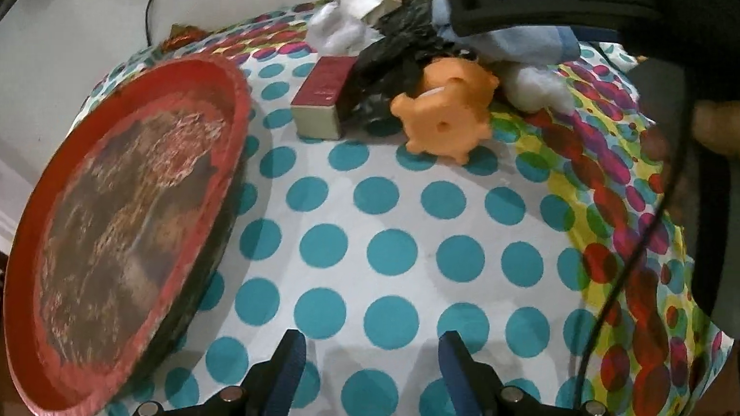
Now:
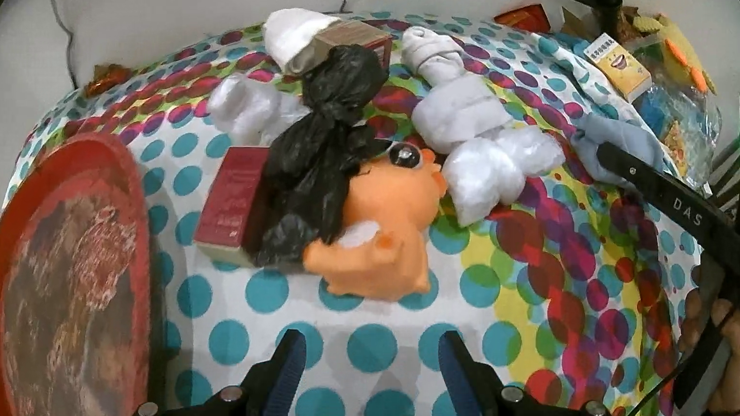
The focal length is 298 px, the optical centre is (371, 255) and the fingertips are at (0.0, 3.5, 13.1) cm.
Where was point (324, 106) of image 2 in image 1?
[399, 34]
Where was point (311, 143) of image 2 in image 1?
[394, 47]
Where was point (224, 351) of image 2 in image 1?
[301, 201]
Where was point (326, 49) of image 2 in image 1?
[397, 3]
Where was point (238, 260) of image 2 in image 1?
[326, 130]
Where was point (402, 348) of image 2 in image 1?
[470, 202]
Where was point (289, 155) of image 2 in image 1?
[377, 53]
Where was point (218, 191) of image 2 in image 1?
[313, 79]
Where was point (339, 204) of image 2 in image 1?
[419, 78]
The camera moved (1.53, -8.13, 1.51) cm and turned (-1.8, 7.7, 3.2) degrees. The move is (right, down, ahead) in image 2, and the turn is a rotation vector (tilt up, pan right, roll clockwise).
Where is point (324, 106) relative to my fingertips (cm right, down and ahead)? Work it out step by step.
In image 1: (399, 34)
Lens distortion: too large to triangulate
Estimated depth ≈ 15.1 cm
Right of the camera ≈ -2.6 cm
Down from the camera ≈ -8.4 cm
Offset = (right, down, depth) - fingertips = (-2.6, -8.4, 15.1) - (0.0, 3.5, 13.1) = (-2.6, -11.9, 2.0) cm
Between the fingers? no
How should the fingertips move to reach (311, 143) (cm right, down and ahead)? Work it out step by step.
In image 1: (394, 47)
Lens distortion: too large to triangulate
Estimated depth ≈ 14.0 cm
Right of the camera ≈ -3.0 cm
Down from the camera ≈ -5.6 cm
Offset = (right, down, depth) - fingertips = (-3.0, -5.6, 14.0) - (0.0, 3.5, 13.1) = (-3.0, -9.1, 0.9) cm
Between the fingers? no
